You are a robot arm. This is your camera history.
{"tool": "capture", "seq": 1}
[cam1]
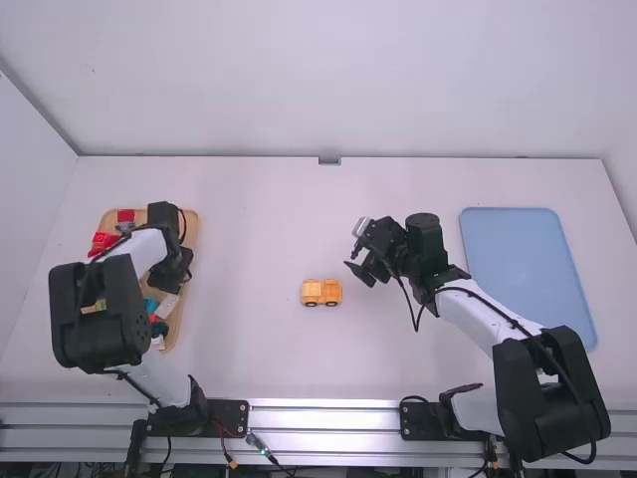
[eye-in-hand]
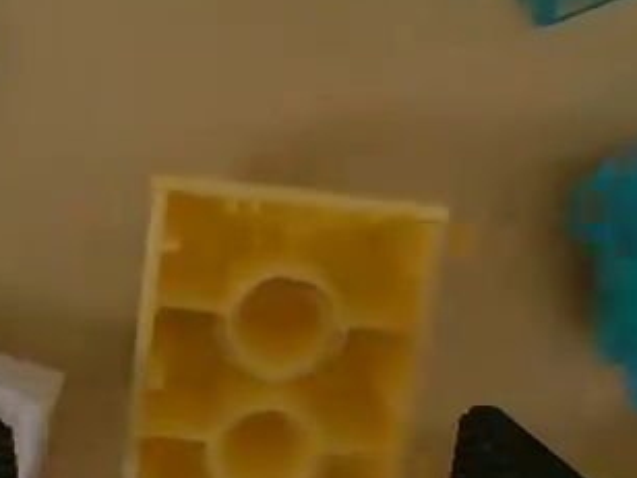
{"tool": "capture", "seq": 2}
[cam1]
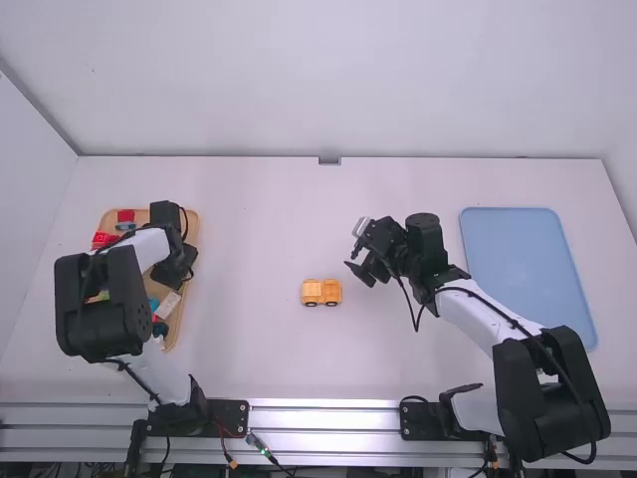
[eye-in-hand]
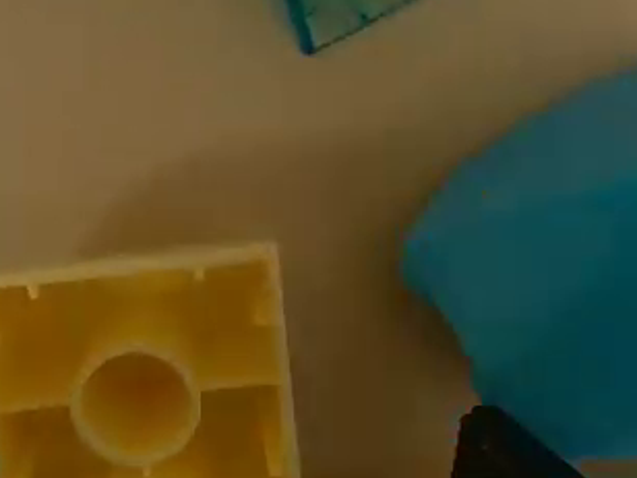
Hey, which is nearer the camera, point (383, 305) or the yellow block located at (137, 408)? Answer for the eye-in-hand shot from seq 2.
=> the yellow block located at (137, 408)
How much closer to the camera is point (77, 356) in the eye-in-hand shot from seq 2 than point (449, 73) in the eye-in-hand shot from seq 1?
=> 1.1 inches
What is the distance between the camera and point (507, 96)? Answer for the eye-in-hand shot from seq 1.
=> approximately 4.4 inches
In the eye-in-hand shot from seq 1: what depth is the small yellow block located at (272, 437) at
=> approximately 3.6 inches
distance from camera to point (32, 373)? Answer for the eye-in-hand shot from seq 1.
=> approximately 4.4 inches
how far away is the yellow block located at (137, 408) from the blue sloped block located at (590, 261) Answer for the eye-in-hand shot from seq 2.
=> approximately 1.9 inches
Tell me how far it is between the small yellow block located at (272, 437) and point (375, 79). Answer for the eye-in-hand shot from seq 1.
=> approximately 1.9 inches
